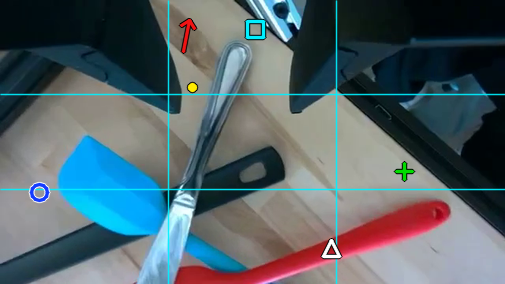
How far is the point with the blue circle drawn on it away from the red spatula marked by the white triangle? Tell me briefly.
~199 millimetres

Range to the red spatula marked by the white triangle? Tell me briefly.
That's 151 millimetres.

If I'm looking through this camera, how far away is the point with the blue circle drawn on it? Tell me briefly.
It's 178 millimetres away.

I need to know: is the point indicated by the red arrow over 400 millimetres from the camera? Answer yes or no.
no

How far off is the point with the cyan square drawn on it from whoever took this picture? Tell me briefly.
The depth is 175 millimetres.

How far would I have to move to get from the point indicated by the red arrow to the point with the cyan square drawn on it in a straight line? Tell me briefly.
They're about 47 millimetres apart.

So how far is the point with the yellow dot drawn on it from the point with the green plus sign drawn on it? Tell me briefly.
I get 148 millimetres.

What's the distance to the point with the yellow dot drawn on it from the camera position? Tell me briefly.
175 millimetres from the camera.

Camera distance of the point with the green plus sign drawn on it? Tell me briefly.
The depth is 160 millimetres.

